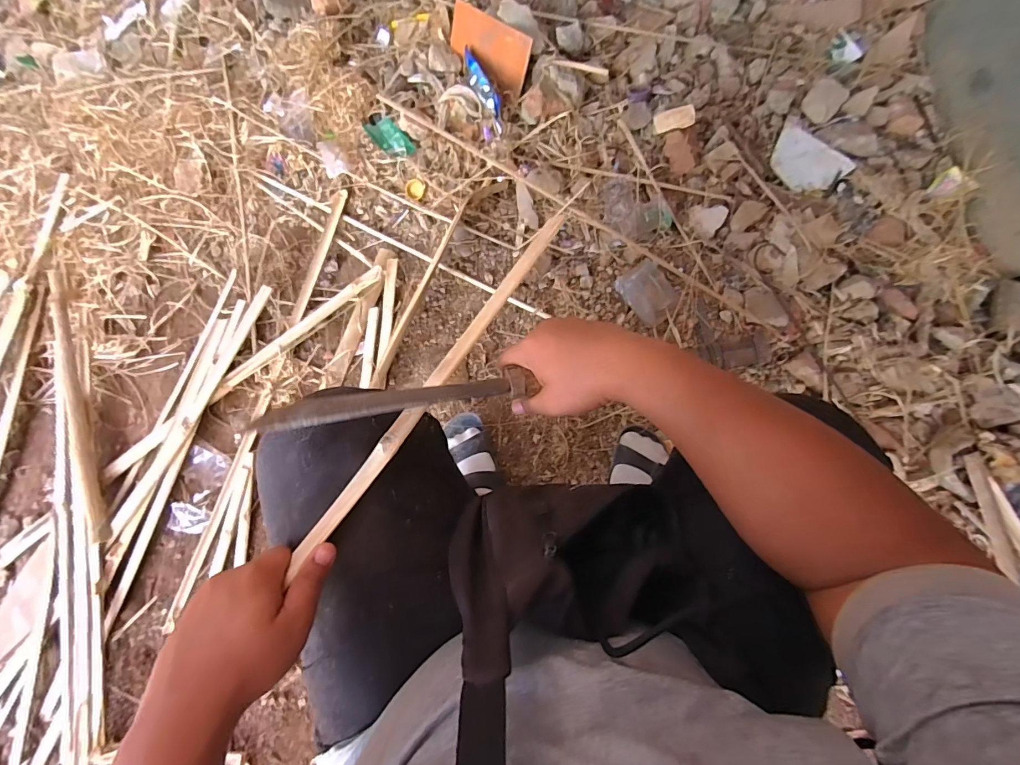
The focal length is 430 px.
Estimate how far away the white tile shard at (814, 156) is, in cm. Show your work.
Edge pixels: (785, 121), (854, 169)
Actual size ≈ 17.8 cm
Apparent size = √((854 − 785)² + (169 − 121)²) = 84 px
Depth = focal length × actual size ÷ apparent size = 430 × 17.8 ÷ 84 = 91.1 cm
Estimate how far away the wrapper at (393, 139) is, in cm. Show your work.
Edge pixels: (371, 120), (409, 156)
Actual size ≈ 11.1 cm
Apparent size = √((409 − 371)² + (156 − 120)²) = 52 px
Depth = focal length × actual size ÷ apparent size = 430 × 11.1 ÷ 52 = 91.8 cm
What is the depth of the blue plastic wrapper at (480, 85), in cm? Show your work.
Edge pixels: (467, 47), (499, 134)
Actual size ≈ 18.9 cm
Apparent size = √((499 − 467)² + (134 − 47)²) = 93 px
Depth = focal length × actual size ÷ apparent size = 430 × 18.9 ÷ 93 = 87.4 cm
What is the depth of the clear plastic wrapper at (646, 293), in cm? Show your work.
Edge pixels: (629, 269), (665, 319)
Actual size ≈ 12.0 cm
Apparent size = √((665 − 629)² + (319 − 269)²) = 62 px
Depth = focal length × actual size ÷ apparent size = 430 × 12.0 ÷ 62 = 83.2 cm
